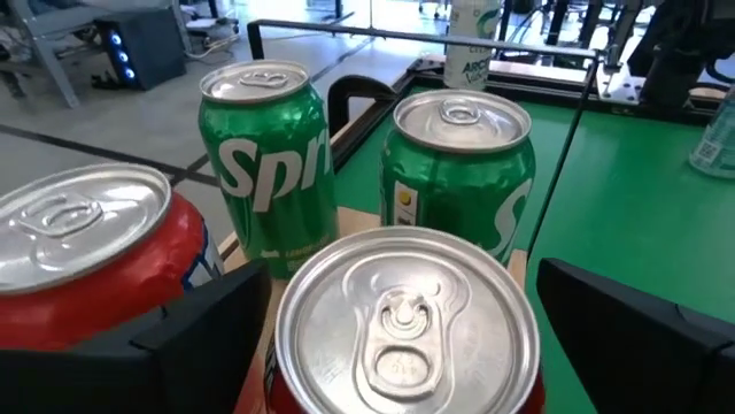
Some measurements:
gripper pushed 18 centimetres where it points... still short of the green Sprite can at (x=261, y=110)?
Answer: no
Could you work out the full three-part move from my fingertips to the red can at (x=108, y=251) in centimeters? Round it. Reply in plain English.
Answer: 8 centimetres to the left, 1 centimetre up and 1 centimetre back to get there.
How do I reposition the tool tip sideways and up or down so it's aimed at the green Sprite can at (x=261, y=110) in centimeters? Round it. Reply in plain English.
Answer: Shift it 6 centimetres to the left and 4 centimetres up.
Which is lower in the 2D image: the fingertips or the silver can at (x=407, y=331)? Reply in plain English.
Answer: The silver can at (x=407, y=331) is lower in the 2D image.
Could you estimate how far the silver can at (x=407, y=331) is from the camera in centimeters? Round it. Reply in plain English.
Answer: About 8 centimetres.
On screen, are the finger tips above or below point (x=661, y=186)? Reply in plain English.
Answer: The finger tips appear below point (x=661, y=186) in the 2D image.
